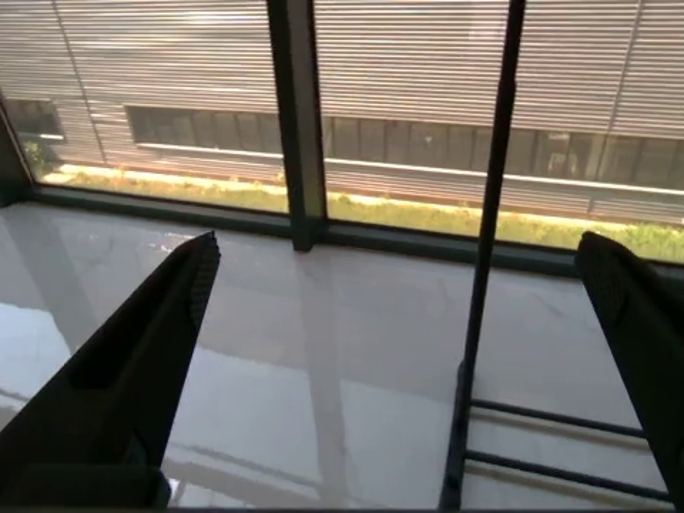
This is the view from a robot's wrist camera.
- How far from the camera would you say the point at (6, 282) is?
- 125cm
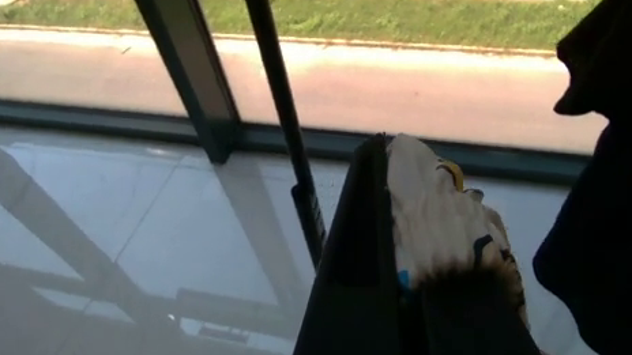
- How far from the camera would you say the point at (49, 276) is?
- 120cm
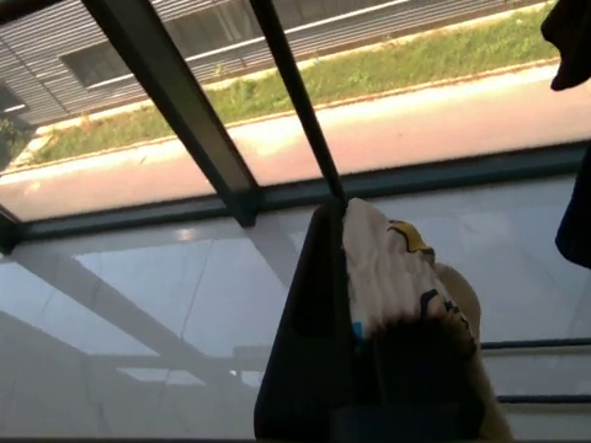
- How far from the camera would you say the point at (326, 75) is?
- 115cm
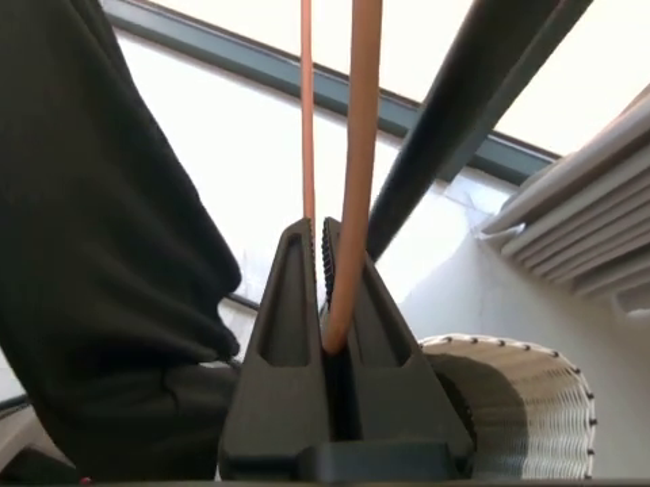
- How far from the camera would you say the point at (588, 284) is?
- 117cm
